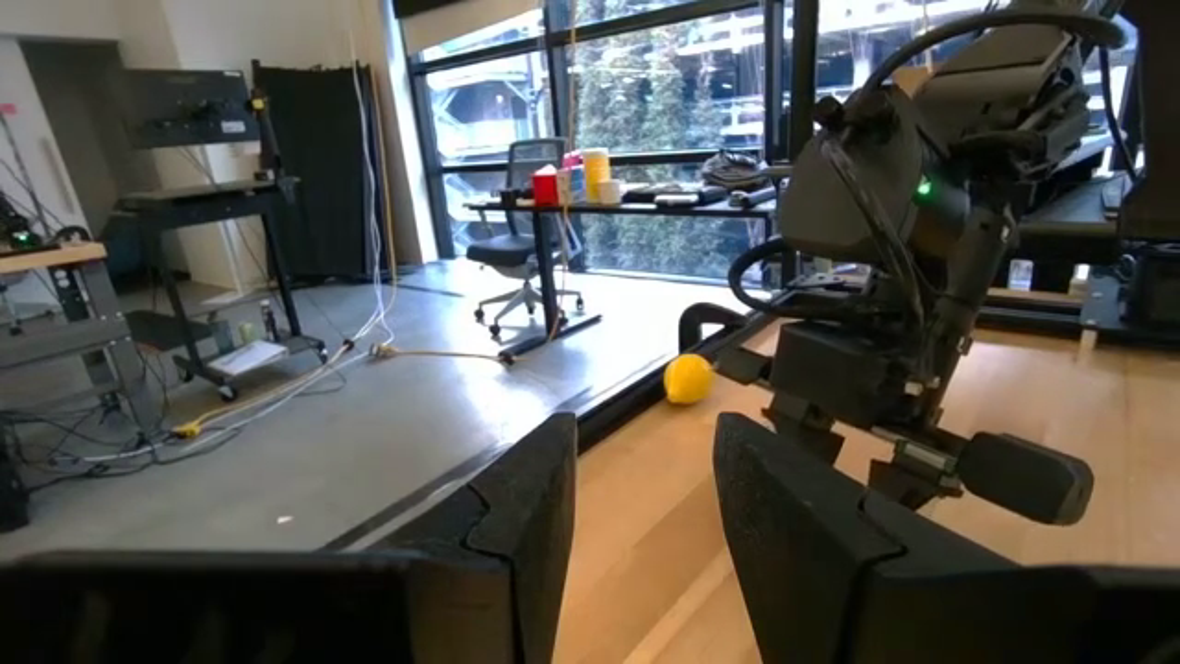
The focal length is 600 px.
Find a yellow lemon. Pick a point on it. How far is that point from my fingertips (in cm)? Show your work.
Where the fingertips would meet: pixel (650, 442), depth ≈ 11.0 cm
Yellow lemon: pixel (690, 369), depth ≈ 52.5 cm
Ahead = object depth - fingertip depth = 52.5 - 11.0 = 41.5 cm
Right of the fingertips ≈ 7.3 cm
Down from the fingertips ≈ 0.8 cm
Distance = sqrt(ahead^2 + right^2 + down^2) = sqrt(41.5^2 + 7.3^2 + 0.8^2) = 42.1 cm
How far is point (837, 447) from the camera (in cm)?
33.7
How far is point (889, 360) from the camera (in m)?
0.258
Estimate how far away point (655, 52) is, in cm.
335.0
